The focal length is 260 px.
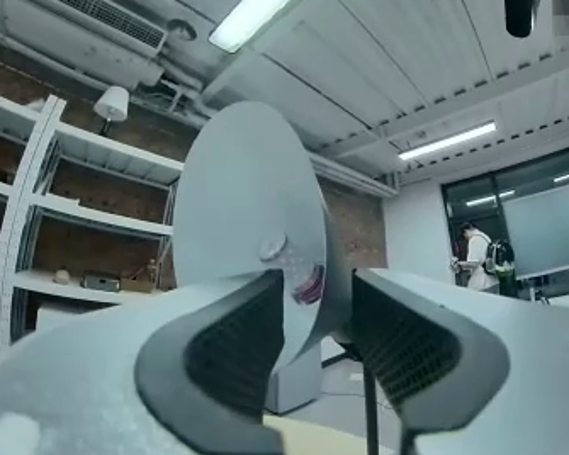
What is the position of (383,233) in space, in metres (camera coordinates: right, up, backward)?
(1.768, -0.162, -4.529)

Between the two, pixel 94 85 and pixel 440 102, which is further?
pixel 440 102

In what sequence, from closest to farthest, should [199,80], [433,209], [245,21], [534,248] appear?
[245,21], [199,80], [534,248], [433,209]

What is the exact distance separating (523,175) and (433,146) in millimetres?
2157

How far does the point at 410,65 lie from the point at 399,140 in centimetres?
143.2

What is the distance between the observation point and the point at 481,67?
1.59 meters

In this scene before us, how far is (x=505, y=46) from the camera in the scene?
1.30 metres

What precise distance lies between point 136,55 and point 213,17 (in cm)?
63.0

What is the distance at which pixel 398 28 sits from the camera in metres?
1.36

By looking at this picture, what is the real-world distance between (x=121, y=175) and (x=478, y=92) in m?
3.35

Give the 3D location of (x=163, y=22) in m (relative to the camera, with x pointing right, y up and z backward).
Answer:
(-0.975, 1.465, -1.439)

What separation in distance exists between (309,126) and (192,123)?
4.608 feet

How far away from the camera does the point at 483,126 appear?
2044 millimetres

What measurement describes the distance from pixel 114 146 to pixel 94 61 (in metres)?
0.89

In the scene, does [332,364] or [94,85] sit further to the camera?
[332,364]

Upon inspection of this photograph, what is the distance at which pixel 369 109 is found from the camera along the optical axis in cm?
244.4

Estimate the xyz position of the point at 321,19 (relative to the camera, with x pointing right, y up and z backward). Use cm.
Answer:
(24.3, 142.8, -137.0)

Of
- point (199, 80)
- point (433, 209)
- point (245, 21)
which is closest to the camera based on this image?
point (245, 21)

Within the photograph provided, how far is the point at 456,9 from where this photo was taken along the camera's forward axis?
109.5 cm

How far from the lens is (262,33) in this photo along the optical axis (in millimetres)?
1369

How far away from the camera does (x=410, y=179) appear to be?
419.4 centimetres

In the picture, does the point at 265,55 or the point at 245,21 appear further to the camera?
the point at 265,55

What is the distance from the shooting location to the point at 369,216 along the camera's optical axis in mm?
4293
